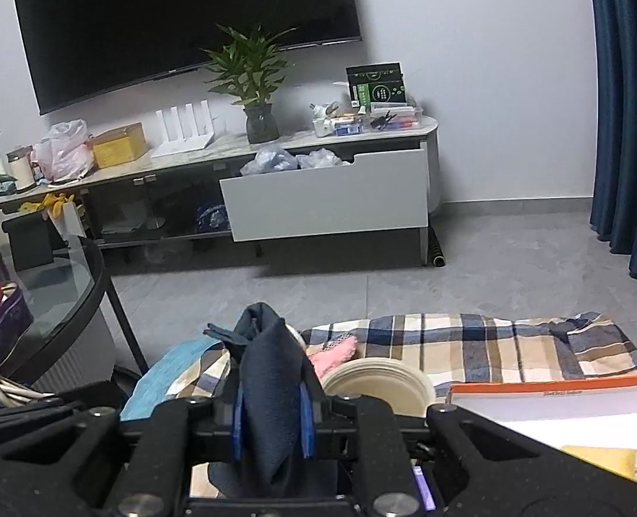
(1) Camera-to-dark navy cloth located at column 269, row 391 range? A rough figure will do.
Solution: 4 inches
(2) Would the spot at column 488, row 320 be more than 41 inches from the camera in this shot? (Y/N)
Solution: N
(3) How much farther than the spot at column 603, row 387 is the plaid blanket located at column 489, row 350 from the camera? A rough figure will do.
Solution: 5 inches
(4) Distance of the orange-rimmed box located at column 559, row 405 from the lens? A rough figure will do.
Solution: 13 inches
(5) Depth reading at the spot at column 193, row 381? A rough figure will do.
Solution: 18 inches
